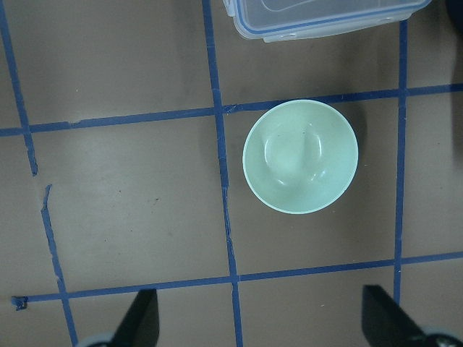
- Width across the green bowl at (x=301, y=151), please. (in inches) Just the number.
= 5.3
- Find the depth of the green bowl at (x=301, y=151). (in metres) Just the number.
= 0.446
